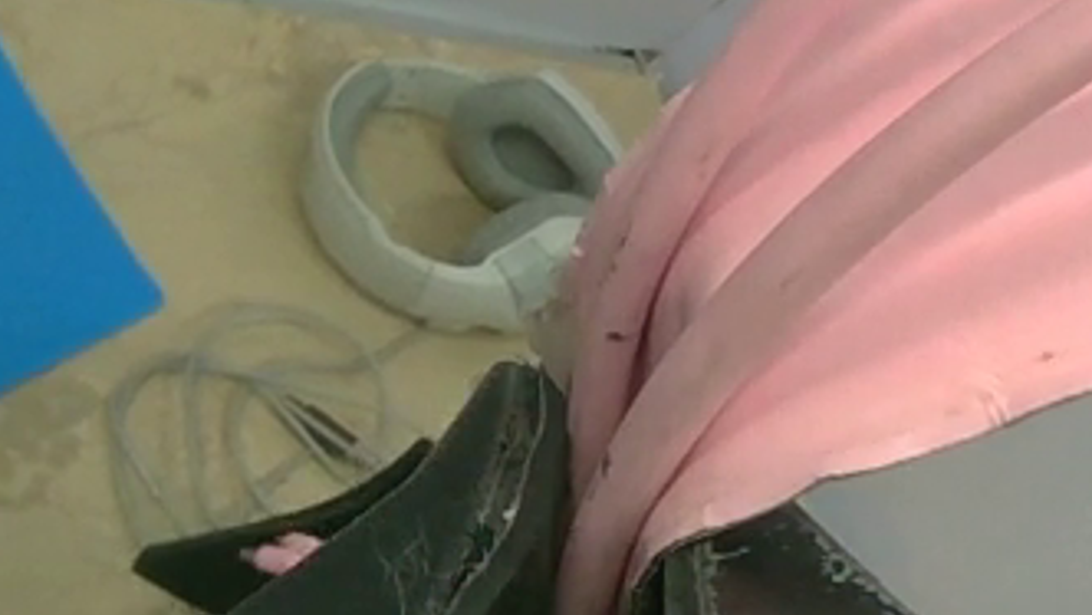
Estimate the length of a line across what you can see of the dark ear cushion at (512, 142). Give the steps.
Actual span ≈ 9.7 cm
Endpoints: (448, 152), (591, 130)
Span in the image = √((591 − 448)² + (152 − 130)²) = 145 px
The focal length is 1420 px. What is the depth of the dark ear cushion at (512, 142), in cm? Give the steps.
Depth = focal length × actual span / span in the image = 1420 × 9.7 / 145 = 95.0 cm
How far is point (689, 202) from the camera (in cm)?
10.3
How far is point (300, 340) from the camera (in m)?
0.782
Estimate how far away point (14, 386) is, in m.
0.661
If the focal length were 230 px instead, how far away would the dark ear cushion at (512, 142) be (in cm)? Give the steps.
Depth = focal length × actual span / span in the image = 230 × 9.7 / 145 = 15.4 cm
